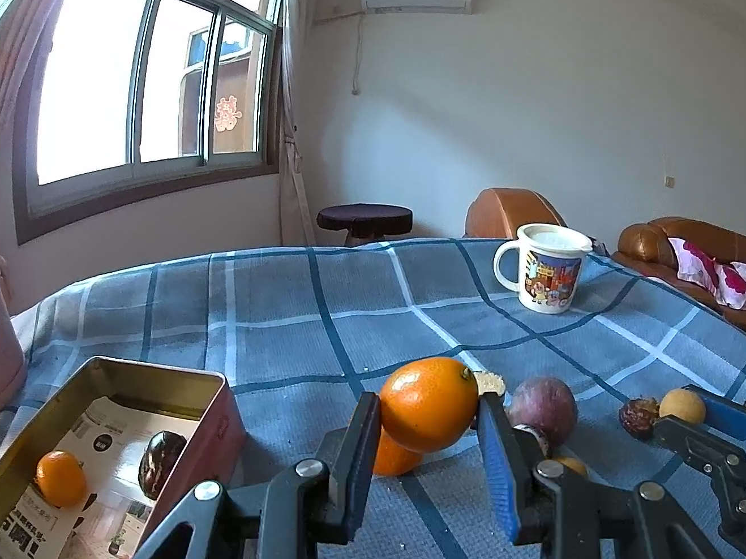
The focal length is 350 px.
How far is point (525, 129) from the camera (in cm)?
220.1
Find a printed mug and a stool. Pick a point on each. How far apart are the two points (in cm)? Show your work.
Printed mug: pixel (552, 252), depth: about 39.0 cm
Stool: pixel (367, 222), depth: about 204.4 cm
Gap across the image: about 69.3 cm
Depth gap = 204.4 - 39.0 = 165.4 cm
Straight-line distance = sqrt(gap across the image^2 + depth gap^2) = sqrt(69.3^2 + 165.4^2) = 179.3 cm
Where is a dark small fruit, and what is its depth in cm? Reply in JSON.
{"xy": [637, 416], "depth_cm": 22.6}
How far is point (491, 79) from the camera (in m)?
2.07
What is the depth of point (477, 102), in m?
2.16
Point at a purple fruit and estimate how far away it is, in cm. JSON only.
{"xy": [543, 403], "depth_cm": 20.4}
